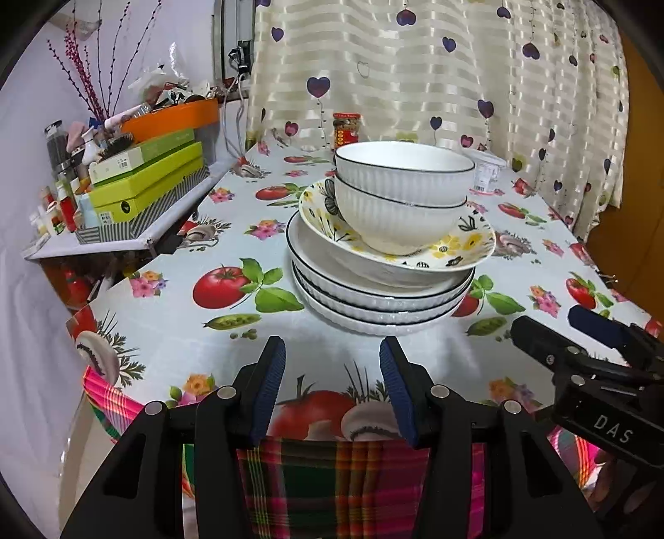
In this image, the depth of the spot at pixel column 210, row 116 is roughly 564 mm.
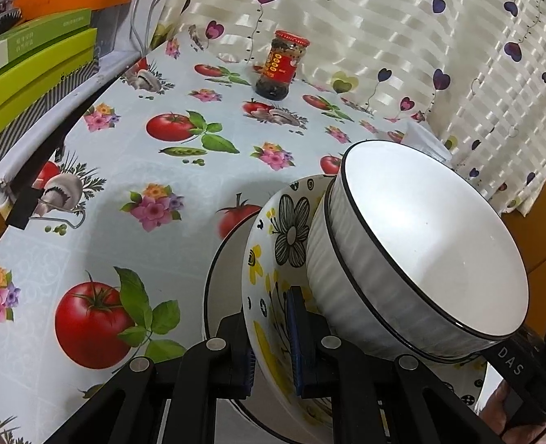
In this image, the depth of the spot at pixel column 101, row 252 is roughly 171 mm.
